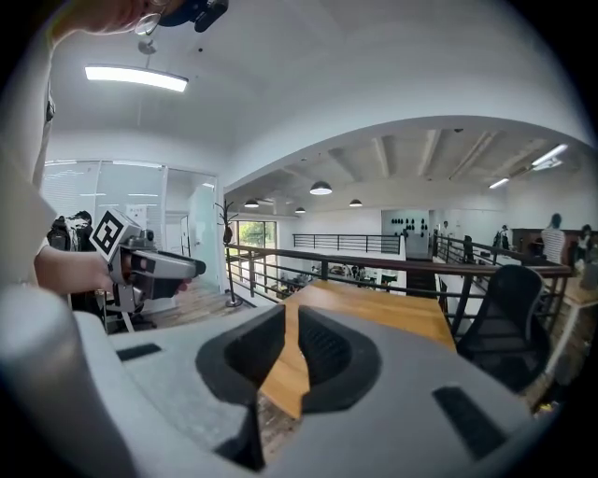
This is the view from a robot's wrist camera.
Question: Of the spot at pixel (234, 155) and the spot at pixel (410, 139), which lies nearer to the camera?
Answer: the spot at pixel (234, 155)

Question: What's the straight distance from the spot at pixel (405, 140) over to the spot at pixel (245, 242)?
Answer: about 715 centimetres

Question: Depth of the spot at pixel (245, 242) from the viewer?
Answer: about 647 centimetres

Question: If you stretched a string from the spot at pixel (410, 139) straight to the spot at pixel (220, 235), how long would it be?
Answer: about 528 centimetres

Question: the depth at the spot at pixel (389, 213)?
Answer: about 590 centimetres

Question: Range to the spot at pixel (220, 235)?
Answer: about 242 centimetres

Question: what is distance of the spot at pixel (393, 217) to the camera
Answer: about 585 centimetres

